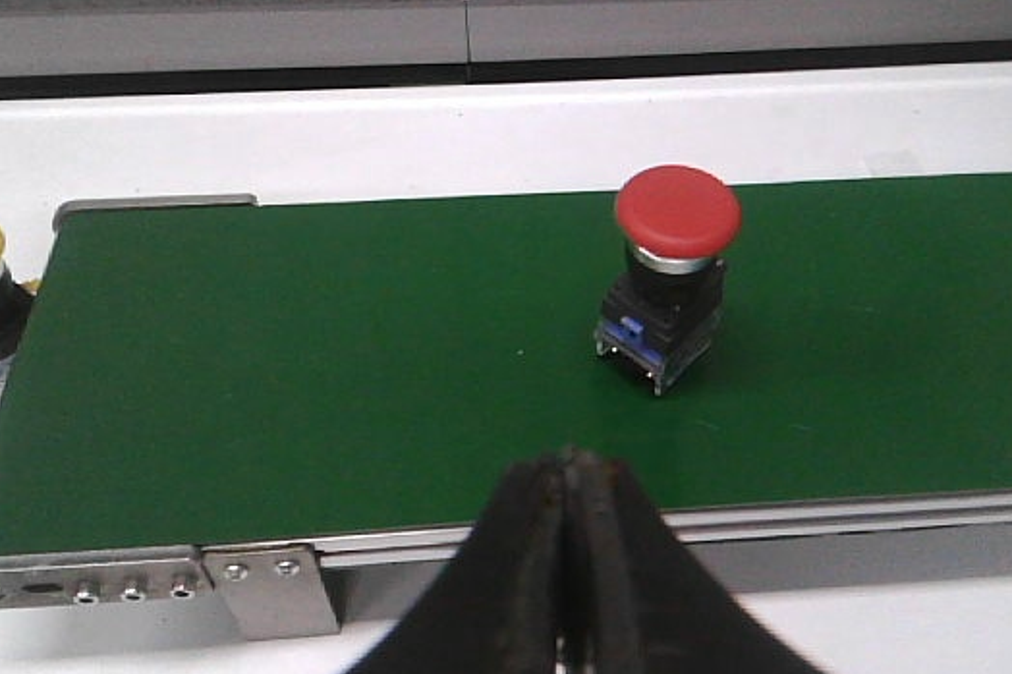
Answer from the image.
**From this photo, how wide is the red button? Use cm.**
3.7cm

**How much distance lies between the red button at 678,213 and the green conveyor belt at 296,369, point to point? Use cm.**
14.7cm

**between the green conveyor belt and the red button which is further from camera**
the green conveyor belt

